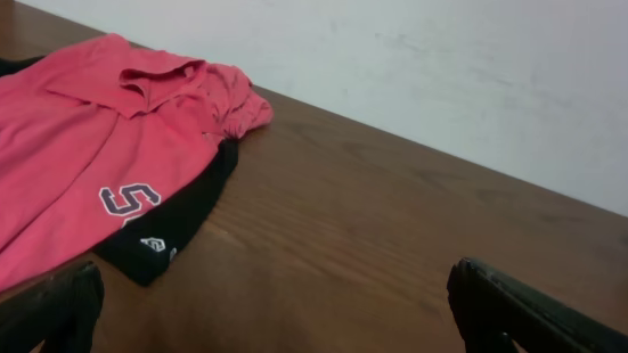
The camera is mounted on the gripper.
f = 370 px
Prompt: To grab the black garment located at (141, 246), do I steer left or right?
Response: left

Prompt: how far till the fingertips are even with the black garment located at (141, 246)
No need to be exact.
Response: 15cm

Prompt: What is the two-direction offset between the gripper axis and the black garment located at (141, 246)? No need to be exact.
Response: left 10cm, down 12cm

